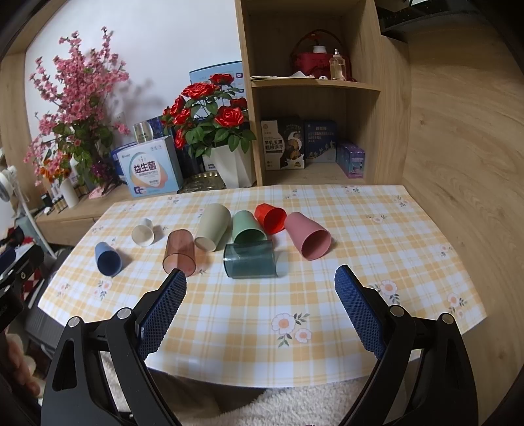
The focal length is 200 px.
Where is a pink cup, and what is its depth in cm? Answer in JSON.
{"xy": [310, 247], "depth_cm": 42.8}
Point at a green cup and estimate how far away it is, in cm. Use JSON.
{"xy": [248, 229], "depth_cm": 43.7}
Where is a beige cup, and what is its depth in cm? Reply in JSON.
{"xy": [215, 219], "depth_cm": 46.4}
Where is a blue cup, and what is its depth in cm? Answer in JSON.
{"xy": [108, 259], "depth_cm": 41.7}
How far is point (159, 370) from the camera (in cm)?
23.0
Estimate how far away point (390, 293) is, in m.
0.30
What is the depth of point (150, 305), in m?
0.07
